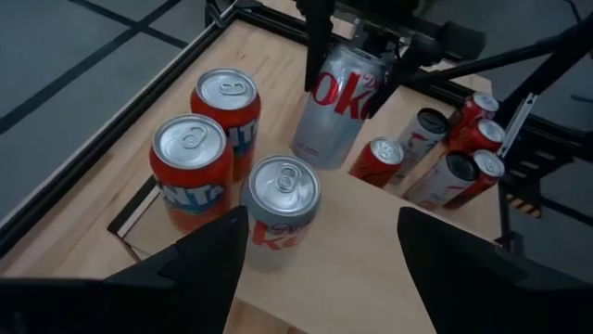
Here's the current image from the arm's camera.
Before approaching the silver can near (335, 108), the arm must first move one inch to the right and one inch up.
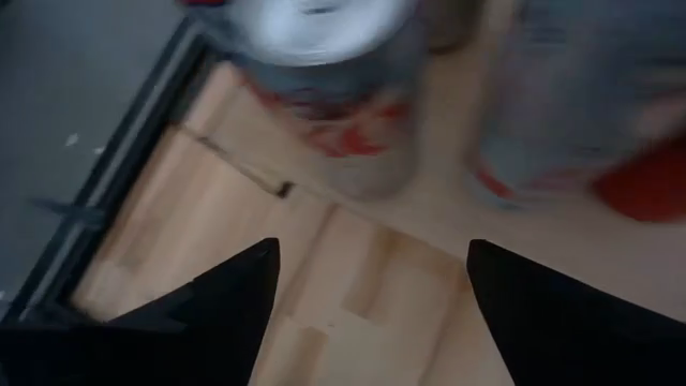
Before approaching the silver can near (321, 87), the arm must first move one inch to the left and two inches up.
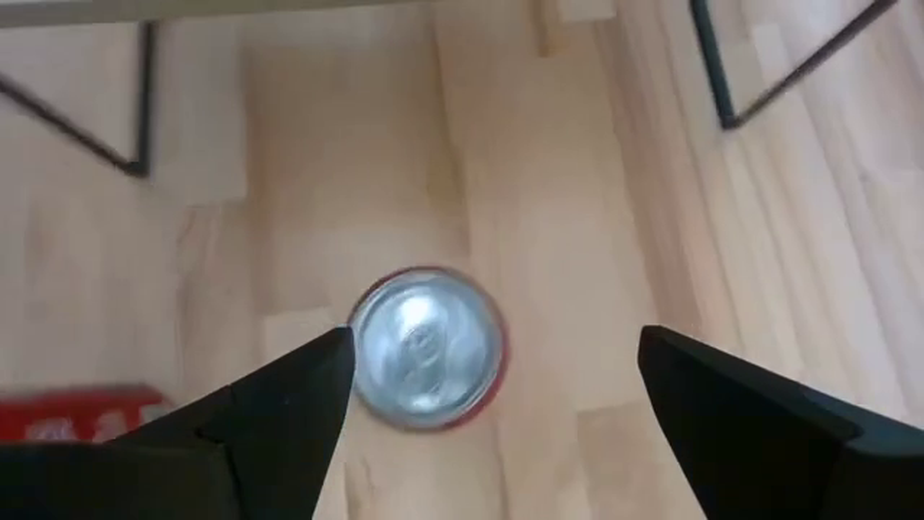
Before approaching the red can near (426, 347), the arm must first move one inch to the left and four inches down.
